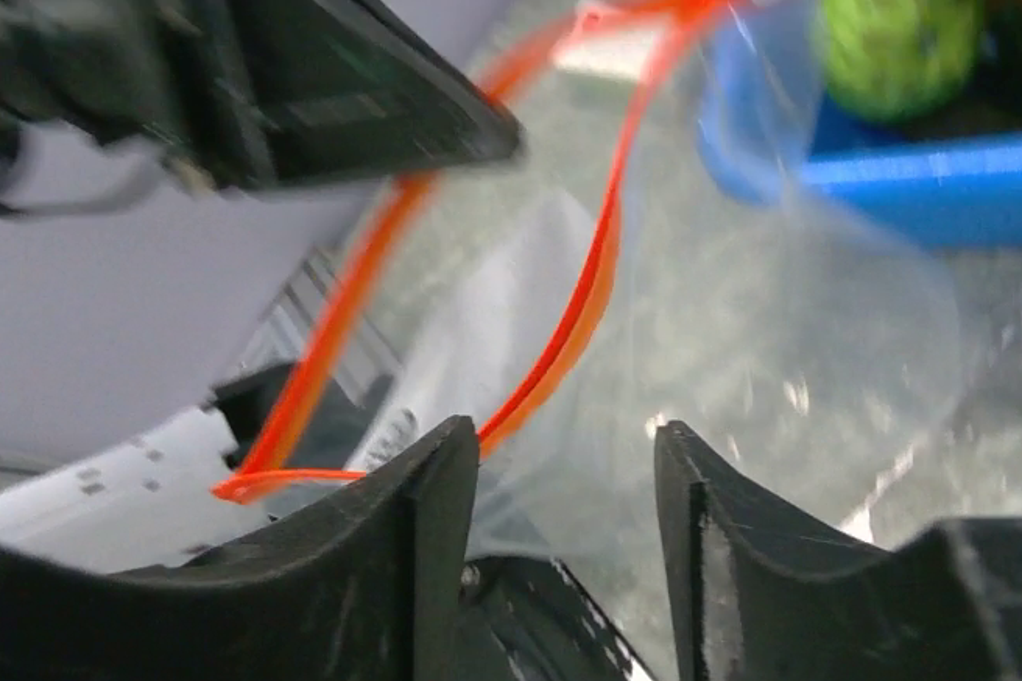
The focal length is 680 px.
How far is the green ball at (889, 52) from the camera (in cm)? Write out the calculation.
Physical span ~ 6.4 cm
Edges: (824, 52), (977, 52)
Apparent span = 977 - 824 = 153 px
Depth = focal length * physical span / apparent span = 680 * 6.4 / 153 = 28.4 cm
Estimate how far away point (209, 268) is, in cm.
60.8
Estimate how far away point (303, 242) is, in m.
0.65
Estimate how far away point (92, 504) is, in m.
0.33
